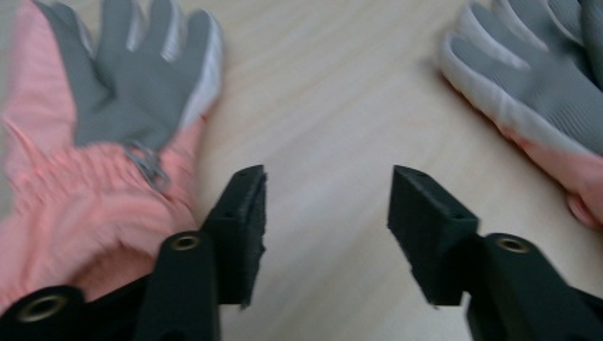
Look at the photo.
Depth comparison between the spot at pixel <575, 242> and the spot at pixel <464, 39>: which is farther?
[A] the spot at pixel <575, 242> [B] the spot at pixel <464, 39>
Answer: [B] the spot at pixel <464, 39>
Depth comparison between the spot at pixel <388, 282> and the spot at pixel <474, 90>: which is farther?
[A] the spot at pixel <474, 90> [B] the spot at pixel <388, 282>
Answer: [A] the spot at pixel <474, 90>
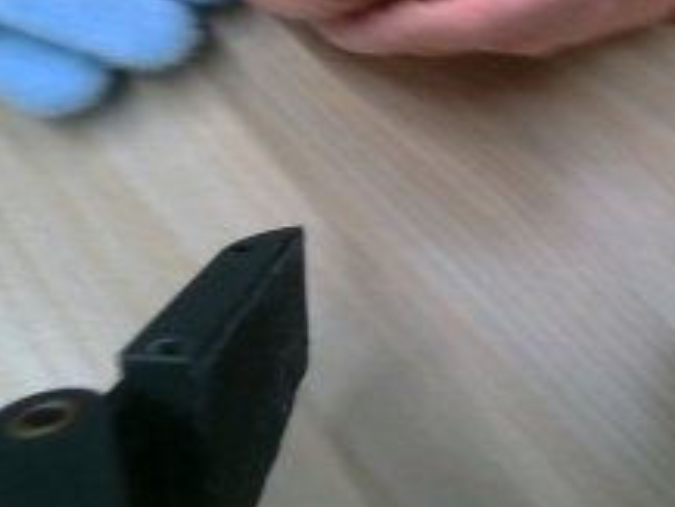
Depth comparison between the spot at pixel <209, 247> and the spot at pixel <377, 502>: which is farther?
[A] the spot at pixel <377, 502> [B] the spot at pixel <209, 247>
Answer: [B] the spot at pixel <209, 247>
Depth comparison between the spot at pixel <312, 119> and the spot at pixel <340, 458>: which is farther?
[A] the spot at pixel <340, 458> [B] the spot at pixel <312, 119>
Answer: [B] the spot at pixel <312, 119>
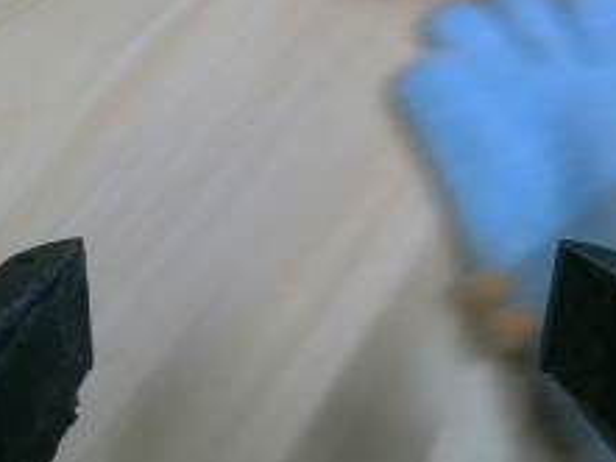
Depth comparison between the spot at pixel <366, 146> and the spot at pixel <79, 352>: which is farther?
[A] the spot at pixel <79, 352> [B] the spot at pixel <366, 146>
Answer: [B] the spot at pixel <366, 146>
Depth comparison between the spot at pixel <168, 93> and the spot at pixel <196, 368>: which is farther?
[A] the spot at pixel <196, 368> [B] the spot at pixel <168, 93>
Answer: [B] the spot at pixel <168, 93>
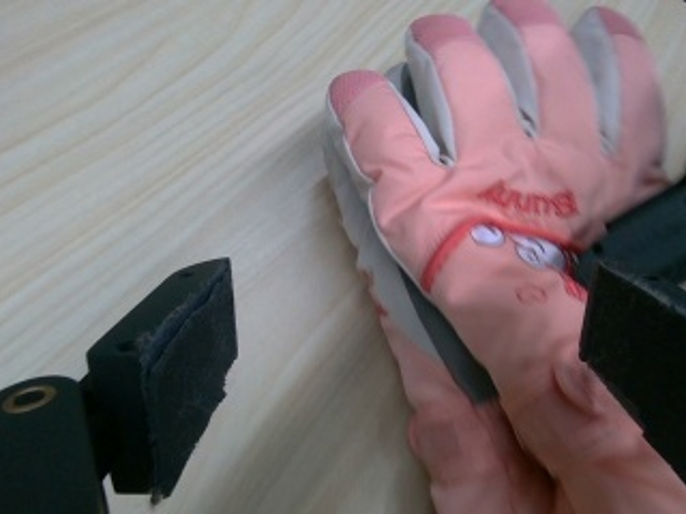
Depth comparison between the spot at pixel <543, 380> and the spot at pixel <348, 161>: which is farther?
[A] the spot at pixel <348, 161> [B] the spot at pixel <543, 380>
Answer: [A] the spot at pixel <348, 161>
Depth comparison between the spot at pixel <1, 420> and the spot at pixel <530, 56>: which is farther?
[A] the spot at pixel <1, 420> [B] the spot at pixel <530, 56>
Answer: [B] the spot at pixel <530, 56>
